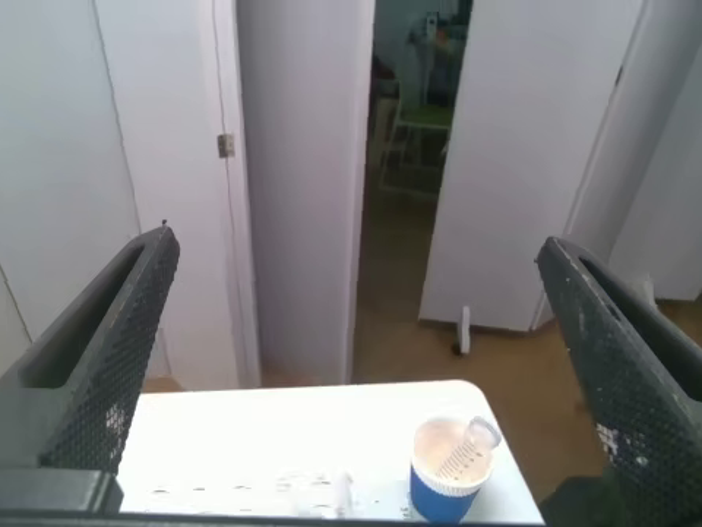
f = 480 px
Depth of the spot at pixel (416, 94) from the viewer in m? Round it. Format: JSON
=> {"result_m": 3.3}
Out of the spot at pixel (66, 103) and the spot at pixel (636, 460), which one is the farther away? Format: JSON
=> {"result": "spot at pixel (66, 103)"}
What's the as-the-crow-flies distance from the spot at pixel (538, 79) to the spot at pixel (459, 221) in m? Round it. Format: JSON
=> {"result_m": 0.5}
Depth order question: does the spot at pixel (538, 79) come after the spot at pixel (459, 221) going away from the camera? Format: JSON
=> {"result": false}
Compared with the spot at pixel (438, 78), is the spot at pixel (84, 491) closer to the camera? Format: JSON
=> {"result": true}
